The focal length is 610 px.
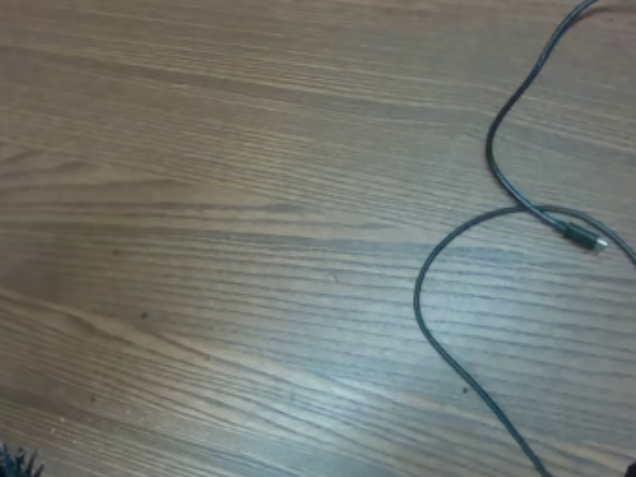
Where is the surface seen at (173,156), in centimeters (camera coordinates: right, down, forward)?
(-11.8, -6.7, 50.2)

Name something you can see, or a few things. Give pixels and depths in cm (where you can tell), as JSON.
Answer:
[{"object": "small connector", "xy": [582, 232], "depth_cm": 43.3}, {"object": "cables", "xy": [451, 356]}]

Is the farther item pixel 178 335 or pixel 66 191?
pixel 66 191

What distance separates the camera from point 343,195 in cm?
47.2

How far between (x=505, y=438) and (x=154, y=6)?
0.454m

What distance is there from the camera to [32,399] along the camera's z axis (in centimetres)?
47.0

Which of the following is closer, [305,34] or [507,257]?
[507,257]

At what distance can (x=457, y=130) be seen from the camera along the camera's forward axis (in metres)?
0.471

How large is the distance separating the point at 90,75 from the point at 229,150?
14.7 centimetres

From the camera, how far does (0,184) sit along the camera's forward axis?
1.704ft

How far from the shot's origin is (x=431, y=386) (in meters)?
0.428

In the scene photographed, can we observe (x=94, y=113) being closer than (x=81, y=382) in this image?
No

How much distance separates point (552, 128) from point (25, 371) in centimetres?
45.1

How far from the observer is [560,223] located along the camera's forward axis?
17.22 inches

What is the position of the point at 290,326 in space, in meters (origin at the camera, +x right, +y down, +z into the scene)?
(-0.020, 0.066, 0.454)

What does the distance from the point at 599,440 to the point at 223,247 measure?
305 millimetres

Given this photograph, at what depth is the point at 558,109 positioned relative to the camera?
1.518ft

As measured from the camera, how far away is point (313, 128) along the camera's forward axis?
1.604 feet
